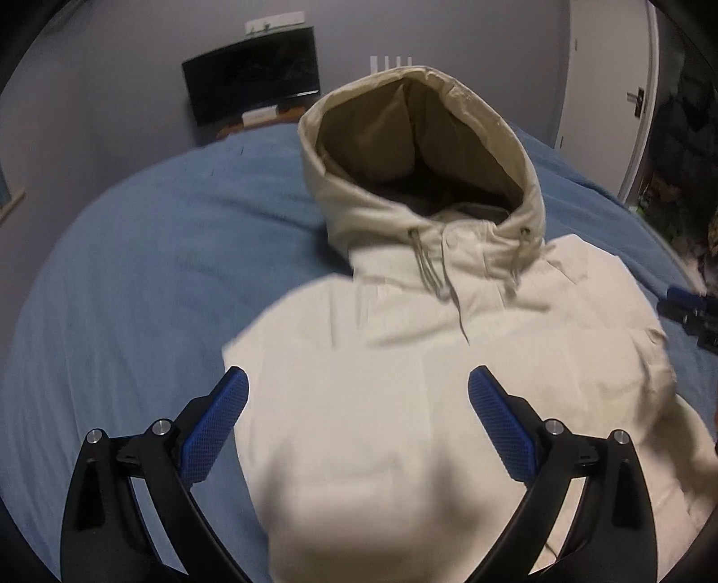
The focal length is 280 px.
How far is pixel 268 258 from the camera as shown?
14.34 inches

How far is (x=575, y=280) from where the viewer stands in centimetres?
28.3

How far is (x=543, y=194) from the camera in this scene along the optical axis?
16.46 inches

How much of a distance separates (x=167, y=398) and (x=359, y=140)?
364mm

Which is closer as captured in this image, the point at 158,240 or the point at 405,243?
the point at 405,243

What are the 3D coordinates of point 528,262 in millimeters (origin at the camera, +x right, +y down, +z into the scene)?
(210, -40, 295)

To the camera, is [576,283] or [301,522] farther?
[576,283]

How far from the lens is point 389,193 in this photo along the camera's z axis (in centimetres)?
34.8

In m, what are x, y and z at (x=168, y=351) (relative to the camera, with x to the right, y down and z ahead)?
(-0.231, 0.070, 0.274)

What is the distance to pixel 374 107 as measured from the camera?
10.04 inches

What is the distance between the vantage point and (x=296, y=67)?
1.076 m

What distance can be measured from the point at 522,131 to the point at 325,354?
2.755 feet

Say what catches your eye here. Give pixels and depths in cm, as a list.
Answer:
- blue bed cover (135, 269): 36.4 cm
- cream hooded jacket (449, 323): 27.5 cm

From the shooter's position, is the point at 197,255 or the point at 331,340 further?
the point at 197,255

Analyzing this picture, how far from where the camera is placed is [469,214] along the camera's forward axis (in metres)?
0.311

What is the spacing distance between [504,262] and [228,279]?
0.346 m

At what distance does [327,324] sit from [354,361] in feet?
0.162

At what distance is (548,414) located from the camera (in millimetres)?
206
